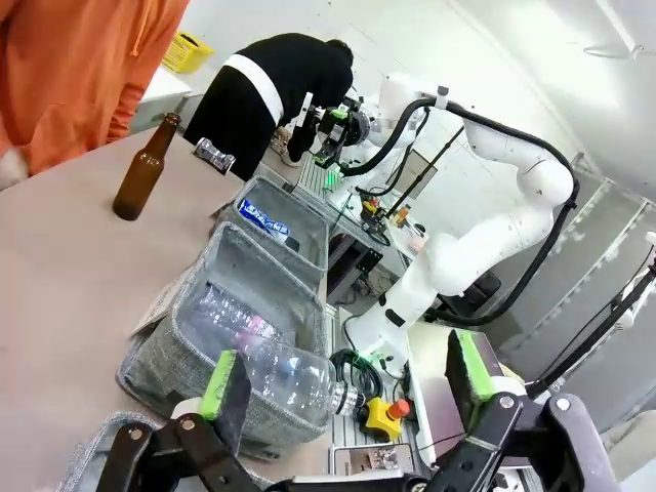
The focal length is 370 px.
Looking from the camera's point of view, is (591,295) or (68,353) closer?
(68,353)

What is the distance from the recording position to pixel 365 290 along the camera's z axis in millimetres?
3140

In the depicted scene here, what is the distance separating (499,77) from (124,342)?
338.8cm

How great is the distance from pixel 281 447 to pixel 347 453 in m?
0.303

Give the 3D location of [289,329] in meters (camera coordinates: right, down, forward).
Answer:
(-0.067, 0.131, 0.615)

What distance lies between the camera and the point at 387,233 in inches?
80.91

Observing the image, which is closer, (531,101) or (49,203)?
(49,203)

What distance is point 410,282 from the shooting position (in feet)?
2.986

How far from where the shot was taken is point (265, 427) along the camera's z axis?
0.358m

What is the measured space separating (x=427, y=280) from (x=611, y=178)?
3.364m

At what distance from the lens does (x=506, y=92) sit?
9.330 feet

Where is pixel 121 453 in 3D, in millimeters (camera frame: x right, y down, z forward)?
(-55, 54, 78)

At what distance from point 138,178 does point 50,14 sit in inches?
12.86

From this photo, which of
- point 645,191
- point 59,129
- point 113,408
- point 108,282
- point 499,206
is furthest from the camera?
point 499,206

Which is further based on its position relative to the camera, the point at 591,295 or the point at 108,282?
the point at 591,295

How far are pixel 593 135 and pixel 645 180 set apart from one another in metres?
0.615

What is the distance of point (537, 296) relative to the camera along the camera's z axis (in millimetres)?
2912

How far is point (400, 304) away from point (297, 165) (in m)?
1.339

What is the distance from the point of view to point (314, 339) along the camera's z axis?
55.9 centimetres

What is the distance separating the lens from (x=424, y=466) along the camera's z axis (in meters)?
0.754

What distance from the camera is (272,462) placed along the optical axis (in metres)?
0.403

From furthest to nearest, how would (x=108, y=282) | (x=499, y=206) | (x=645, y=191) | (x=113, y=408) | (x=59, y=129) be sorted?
(x=499, y=206)
(x=645, y=191)
(x=59, y=129)
(x=108, y=282)
(x=113, y=408)

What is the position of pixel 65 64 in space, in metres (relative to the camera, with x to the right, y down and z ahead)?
(-0.436, -0.310, 0.444)
